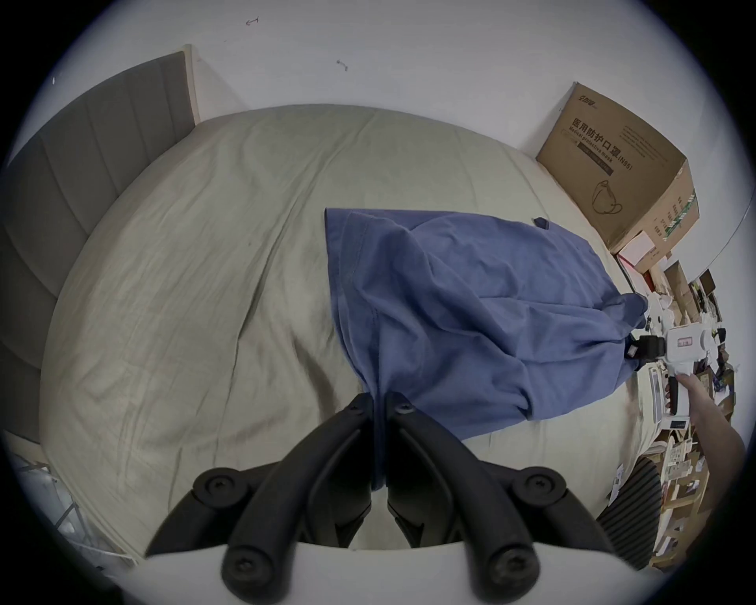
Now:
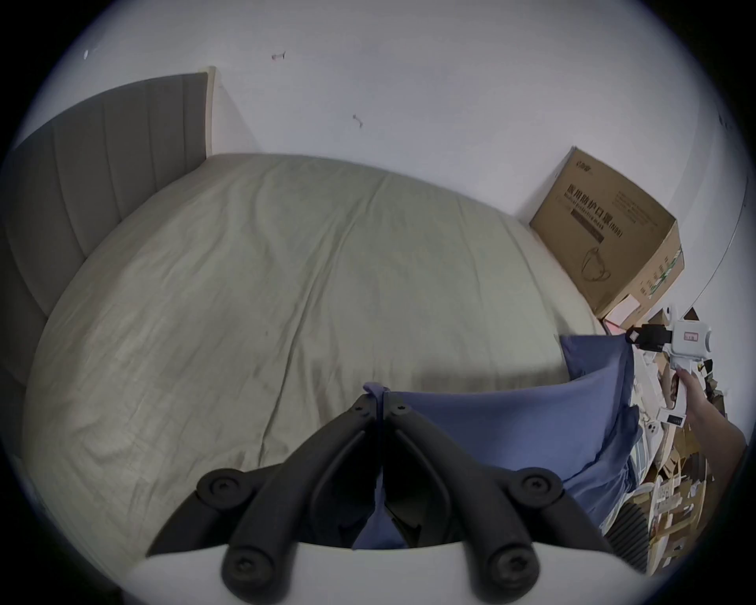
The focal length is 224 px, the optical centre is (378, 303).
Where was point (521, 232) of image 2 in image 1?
[525, 163]
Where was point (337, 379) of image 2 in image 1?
[316, 276]
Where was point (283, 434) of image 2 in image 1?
[258, 332]
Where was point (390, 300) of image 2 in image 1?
[375, 206]
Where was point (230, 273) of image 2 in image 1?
[218, 204]
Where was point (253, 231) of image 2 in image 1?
[241, 168]
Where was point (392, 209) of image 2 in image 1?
[381, 137]
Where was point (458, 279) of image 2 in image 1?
[451, 192]
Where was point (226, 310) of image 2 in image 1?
[214, 232]
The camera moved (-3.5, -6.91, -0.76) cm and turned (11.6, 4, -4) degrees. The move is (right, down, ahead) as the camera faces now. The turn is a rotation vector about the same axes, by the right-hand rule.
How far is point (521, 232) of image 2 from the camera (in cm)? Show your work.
Match in image 1: (525, 163)
Lens distortion: too large to triangulate
Estimated depth ≈ 76.3 cm
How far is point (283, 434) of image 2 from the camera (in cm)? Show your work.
Match in image 1: (258, 332)
Lens distortion: too large to triangulate
Estimated depth ≈ 17.6 cm
